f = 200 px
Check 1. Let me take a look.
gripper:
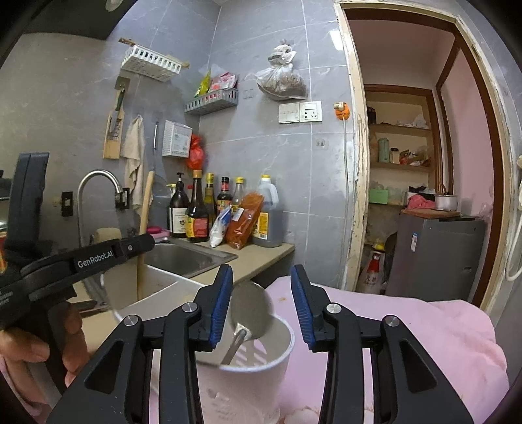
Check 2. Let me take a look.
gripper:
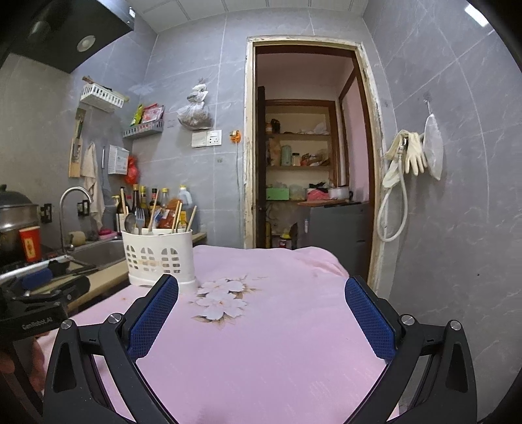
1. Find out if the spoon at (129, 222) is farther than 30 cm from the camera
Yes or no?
Yes.
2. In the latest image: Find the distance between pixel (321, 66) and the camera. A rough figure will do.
I'd say 158 cm.
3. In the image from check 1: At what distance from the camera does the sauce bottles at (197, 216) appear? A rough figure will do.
Maybe 69 cm.
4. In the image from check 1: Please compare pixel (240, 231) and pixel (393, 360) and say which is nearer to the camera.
It looks like pixel (393, 360) is nearer.
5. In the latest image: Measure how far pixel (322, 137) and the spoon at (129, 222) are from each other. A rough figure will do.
They're about 219 cm apart.
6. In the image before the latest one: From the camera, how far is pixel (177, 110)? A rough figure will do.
About 78 cm from the camera.
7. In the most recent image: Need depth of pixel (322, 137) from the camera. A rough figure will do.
Close to 209 cm.
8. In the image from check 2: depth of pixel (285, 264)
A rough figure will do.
It's roughly 53 cm from the lens.
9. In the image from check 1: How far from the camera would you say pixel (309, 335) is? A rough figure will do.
Maybe 7 cm.
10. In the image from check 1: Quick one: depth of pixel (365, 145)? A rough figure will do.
58 cm from the camera.
